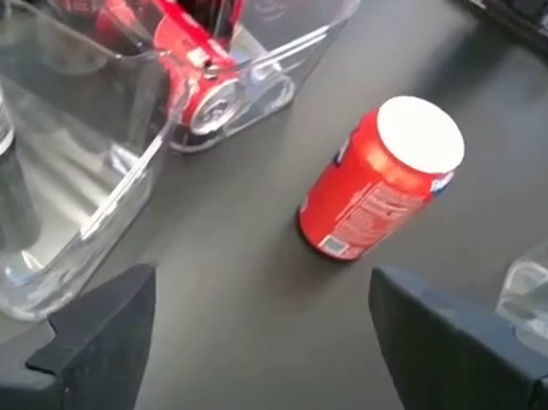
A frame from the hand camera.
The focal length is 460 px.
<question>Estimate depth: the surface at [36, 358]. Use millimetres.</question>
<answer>It's roughly 60 mm from the lens.</answer>
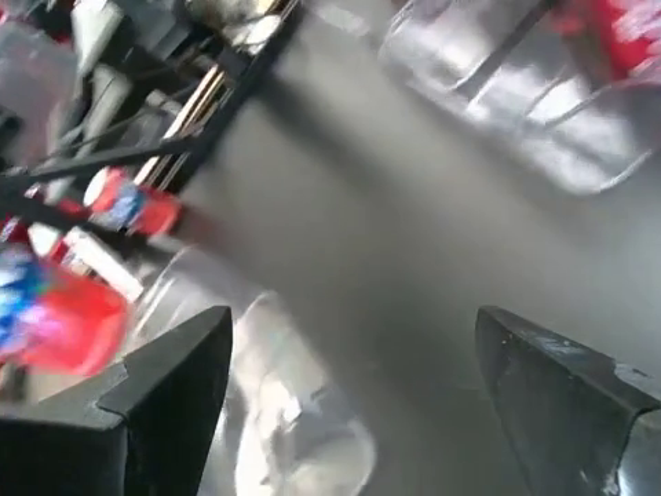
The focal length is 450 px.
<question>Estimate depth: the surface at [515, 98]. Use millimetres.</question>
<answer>It's roughly 365 mm from the lens.</answer>
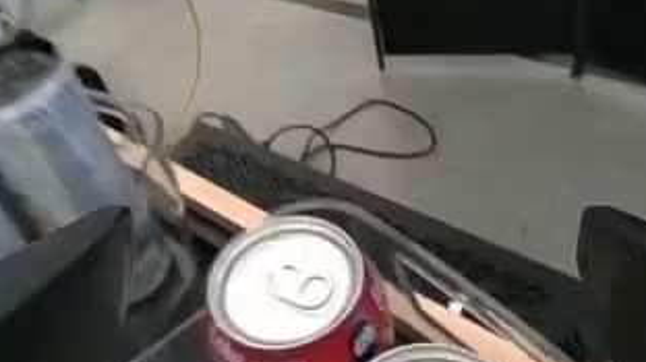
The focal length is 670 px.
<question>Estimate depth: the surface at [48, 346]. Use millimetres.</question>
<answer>It's roughly 78 mm from the lens.</answer>
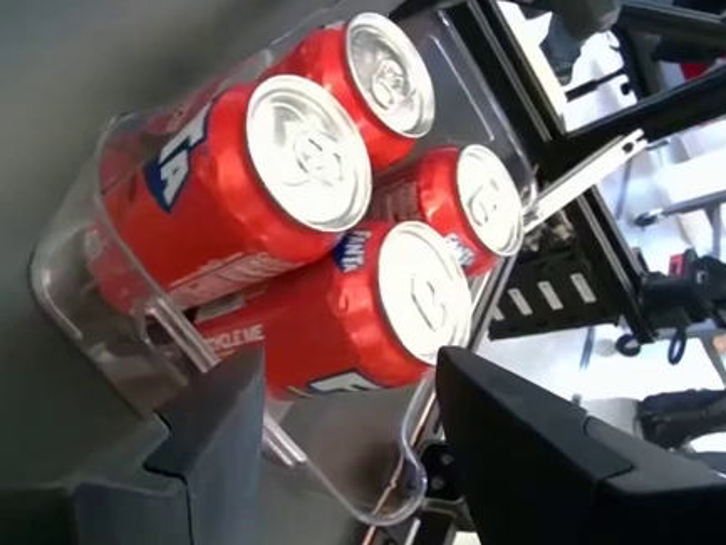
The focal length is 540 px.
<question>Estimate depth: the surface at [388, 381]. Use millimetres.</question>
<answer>It's roughly 188 mm from the lens.</answer>
